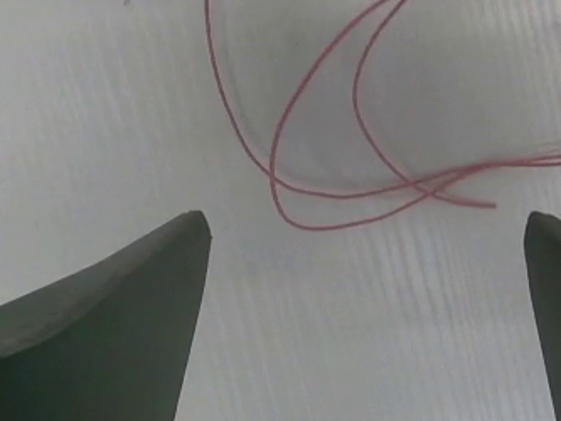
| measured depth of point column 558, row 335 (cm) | 12.3 |
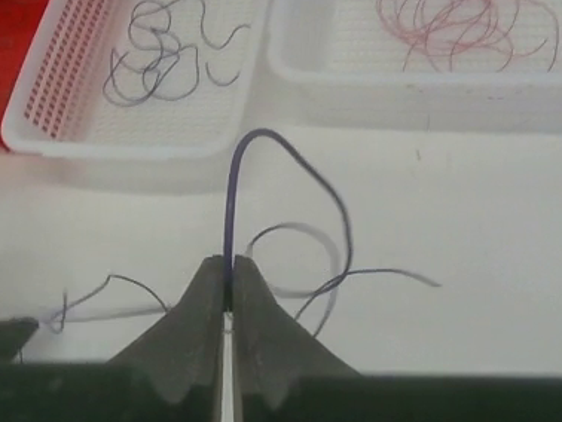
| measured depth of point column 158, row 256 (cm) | 61.2 |
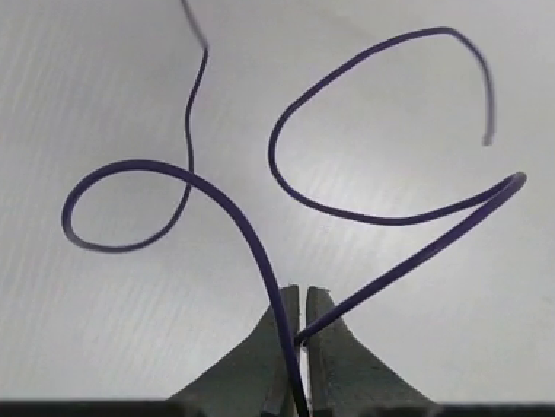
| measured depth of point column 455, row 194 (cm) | 28.2 |
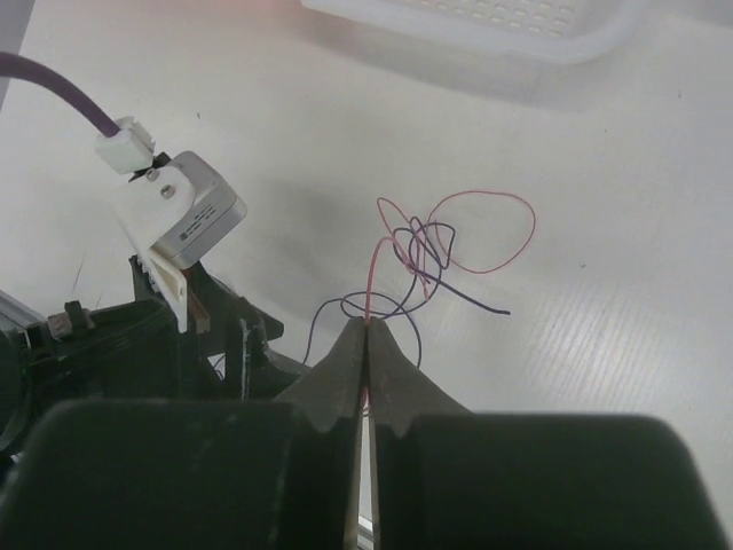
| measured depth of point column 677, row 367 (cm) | 30.7 |
